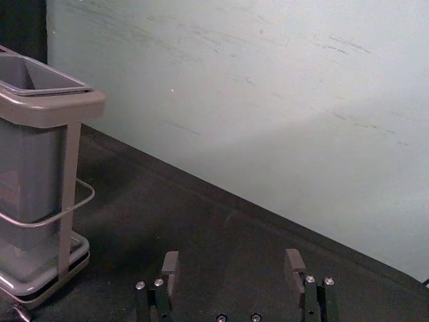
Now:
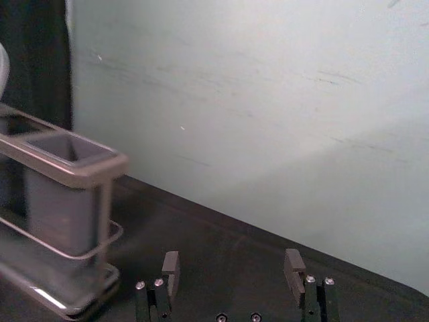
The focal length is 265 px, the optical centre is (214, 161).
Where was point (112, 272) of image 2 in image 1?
[79, 243]
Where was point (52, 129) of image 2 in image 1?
[2, 51]
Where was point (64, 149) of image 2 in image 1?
[17, 78]
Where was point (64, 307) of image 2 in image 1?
[12, 286]
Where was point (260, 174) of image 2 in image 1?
[252, 147]
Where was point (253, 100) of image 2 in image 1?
[252, 64]
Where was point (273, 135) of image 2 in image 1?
[270, 106]
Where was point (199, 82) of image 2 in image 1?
[194, 39]
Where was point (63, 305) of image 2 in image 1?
[10, 283]
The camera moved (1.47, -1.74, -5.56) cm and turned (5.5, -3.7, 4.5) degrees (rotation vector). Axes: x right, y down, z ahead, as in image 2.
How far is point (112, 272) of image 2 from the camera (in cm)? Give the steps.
Same point in image 1: (79, 243)
Lens distortion: small
Without the rotation = (79, 243) rotated by (-5.5, 3.7, -4.5) degrees = (103, 279)
Disparity in x = 103 - 112 = -9 px, too small to triangulate
Estimated depth: about 29.4 cm
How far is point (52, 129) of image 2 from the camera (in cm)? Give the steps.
Same point in image 1: (2, 51)
Lens distortion: small
Without the rotation = (2, 51) rotated by (-5.5, 3.7, -4.5) degrees = (28, 99)
Disparity in y = 99 - 129 = -30 px
Pixels from centre = 99 - 161 = -62 px
Depth = (focal length * move down - pixels from centre * move ahead) / disparity = (265 * (-1.74) - (-62) * (-5.56)) / (-30) = (-461.1 - 344.72) / (-30) = -805.82 / (-30) = 26.9 cm
